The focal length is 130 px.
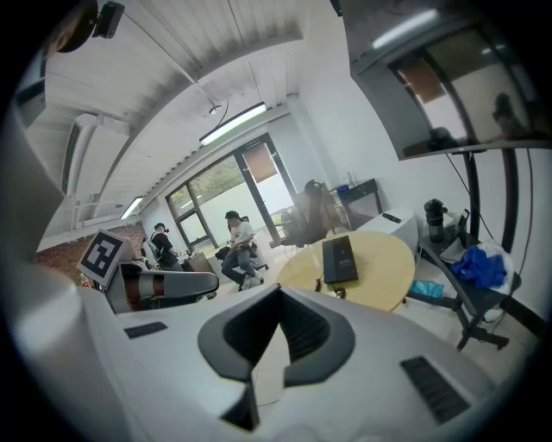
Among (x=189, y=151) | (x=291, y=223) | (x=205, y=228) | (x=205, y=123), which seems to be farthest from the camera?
(x=205, y=228)

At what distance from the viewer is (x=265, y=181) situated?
2.721m

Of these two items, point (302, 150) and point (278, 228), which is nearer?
point (302, 150)

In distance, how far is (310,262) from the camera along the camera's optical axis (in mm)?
601

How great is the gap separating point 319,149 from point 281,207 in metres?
1.382

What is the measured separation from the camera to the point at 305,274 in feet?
1.720

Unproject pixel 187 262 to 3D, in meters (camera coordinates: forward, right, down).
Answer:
(1.892, -1.556, 0.754)

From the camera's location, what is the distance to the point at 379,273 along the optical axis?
33.0cm

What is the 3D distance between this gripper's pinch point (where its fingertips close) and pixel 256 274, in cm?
177.7

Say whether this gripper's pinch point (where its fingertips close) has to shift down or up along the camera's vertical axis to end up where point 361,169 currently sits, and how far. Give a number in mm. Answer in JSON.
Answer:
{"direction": "up", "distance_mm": 633}

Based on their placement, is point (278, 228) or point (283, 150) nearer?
point (283, 150)

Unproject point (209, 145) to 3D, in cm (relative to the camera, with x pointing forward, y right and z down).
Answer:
(227.2, -142.5, -149.8)

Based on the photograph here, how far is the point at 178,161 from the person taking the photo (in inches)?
89.91

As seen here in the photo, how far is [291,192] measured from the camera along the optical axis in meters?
2.717

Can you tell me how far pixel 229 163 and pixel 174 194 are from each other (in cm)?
181.3

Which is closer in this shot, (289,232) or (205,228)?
(289,232)

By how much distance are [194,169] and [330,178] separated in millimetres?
2825

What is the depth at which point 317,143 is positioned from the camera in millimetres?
1970

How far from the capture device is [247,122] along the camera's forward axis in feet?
7.062

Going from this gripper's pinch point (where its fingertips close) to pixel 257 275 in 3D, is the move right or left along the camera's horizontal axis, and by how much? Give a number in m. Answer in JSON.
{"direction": "left", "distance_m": 0.289}

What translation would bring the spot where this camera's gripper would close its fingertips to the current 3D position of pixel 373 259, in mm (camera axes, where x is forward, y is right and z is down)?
(293, 352, 95)

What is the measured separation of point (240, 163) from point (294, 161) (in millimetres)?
1182

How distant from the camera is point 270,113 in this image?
2106 mm

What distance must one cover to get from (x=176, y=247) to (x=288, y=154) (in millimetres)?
3483

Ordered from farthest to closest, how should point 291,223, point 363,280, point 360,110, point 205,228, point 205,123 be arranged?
1. point 205,228
2. point 205,123
3. point 291,223
4. point 360,110
5. point 363,280

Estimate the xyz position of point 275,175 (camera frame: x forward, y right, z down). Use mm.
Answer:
(2681, -69, -913)

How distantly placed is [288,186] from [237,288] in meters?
2.159
